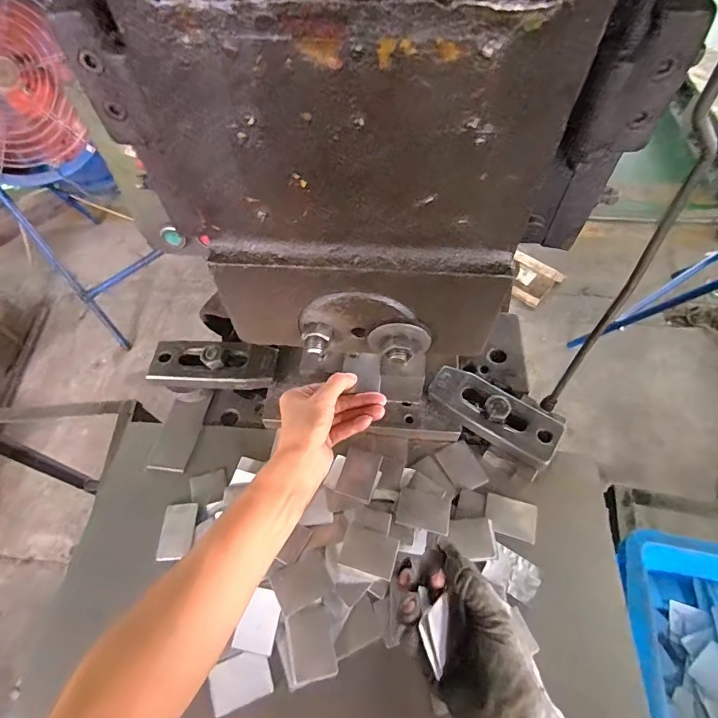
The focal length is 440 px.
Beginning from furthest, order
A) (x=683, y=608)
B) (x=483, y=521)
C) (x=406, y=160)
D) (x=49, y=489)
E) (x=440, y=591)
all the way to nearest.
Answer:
(x=49, y=489)
(x=683, y=608)
(x=483, y=521)
(x=440, y=591)
(x=406, y=160)

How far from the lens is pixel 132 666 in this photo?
24.3cm

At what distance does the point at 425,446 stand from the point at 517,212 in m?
0.297

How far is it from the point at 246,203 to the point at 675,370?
161.4cm

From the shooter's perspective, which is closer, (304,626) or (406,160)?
(406,160)

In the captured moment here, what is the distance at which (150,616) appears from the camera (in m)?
0.260

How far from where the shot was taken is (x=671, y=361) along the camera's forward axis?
4.695 feet

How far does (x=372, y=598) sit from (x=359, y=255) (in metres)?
0.301

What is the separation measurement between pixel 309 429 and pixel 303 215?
0.593 feet

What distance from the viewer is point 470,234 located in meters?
0.218

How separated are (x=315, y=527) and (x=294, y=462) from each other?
107 millimetres

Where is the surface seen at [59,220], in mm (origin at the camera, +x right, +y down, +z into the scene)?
(-1376, -636, 2011)

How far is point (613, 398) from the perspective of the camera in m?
1.437

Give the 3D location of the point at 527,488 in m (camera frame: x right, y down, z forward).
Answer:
(0.171, 0.131, 0.443)

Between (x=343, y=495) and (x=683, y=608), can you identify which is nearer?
(x=343, y=495)

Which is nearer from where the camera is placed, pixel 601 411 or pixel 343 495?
pixel 343 495

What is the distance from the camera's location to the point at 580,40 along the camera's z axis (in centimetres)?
14.5

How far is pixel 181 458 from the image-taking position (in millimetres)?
459

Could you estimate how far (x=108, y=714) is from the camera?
227 millimetres

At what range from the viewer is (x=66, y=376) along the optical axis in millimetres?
1477

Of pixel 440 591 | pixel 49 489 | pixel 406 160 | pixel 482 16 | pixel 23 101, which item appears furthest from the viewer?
pixel 49 489

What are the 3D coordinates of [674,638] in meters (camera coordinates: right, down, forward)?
(0.355, 0.315, 0.492)

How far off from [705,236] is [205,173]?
2.214 meters
